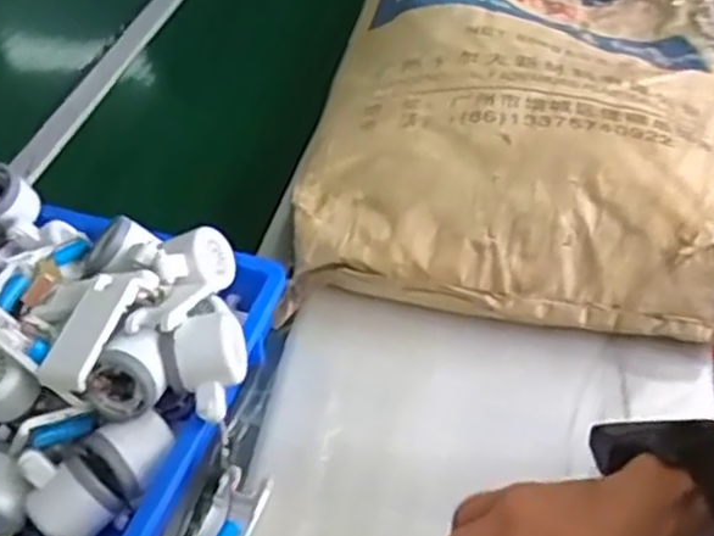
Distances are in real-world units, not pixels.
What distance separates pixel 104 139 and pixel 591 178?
5.816 ft

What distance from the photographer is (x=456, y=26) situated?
0.905 metres

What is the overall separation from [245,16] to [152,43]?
0.913 ft

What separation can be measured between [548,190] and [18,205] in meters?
0.496

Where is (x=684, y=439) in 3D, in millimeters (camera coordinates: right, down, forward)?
(169, 88, 429)

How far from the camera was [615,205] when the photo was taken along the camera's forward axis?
2.392 feet

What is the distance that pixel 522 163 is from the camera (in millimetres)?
755

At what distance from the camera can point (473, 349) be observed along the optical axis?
2.565ft

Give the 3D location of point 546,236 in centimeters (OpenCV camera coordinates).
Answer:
(16.9, -2.8, 73.3)

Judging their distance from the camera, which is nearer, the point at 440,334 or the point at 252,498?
the point at 252,498

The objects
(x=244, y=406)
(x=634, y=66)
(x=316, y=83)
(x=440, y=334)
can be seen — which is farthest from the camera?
(x=316, y=83)

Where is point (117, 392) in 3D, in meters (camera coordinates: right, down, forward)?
(-0.182, 0.095, 0.602)

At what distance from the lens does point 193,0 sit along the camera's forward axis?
79.72 inches

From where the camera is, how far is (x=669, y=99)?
0.858 metres

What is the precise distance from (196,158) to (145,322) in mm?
1732

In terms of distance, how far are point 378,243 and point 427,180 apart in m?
0.074

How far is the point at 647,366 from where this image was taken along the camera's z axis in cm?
76.2

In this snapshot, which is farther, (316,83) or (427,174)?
(316,83)

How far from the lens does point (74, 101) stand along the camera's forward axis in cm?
212.3

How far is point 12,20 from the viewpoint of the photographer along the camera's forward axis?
2175mm

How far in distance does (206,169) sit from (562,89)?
1638mm

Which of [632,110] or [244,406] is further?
[632,110]

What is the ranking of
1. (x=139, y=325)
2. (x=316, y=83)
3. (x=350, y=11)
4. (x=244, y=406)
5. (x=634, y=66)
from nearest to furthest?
(x=139, y=325) < (x=244, y=406) < (x=634, y=66) < (x=350, y=11) < (x=316, y=83)
